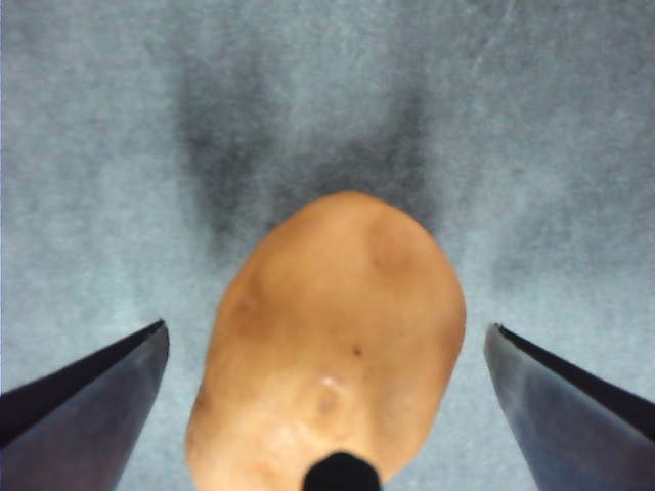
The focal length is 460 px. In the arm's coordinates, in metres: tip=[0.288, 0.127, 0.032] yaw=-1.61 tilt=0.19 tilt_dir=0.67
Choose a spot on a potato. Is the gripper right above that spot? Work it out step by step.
Potato: at (333, 339)
Going straight down, the gripper lands at: (335, 333)
Error right in the picture ~ 0.003 m
Error up in the picture ~ 0.011 m
Picture right, in the arm's axes = (cos(yaw), sin(yaw)) = (cos(-1.61), sin(-1.61)) = (-0.039, -0.999)
Picture up, in the arm's axes = (-sin(yaw), cos(yaw)) = (0.999, -0.039)
Move = error right * picture right + error up * picture up = 0.003 * (-0.039, -0.999) + 0.011 * (0.999, -0.039) = (0.011, -0.003) m
New position = tip + move = (0.288, 0.127) + (0.011, -0.003) = (0.299, 0.124) m
Length of the move = sqrt(0.011**2 + (-0.003)**2) = 0.011 m
Lined up (within 0.02 m)? 0.011 < 0.02, so yes
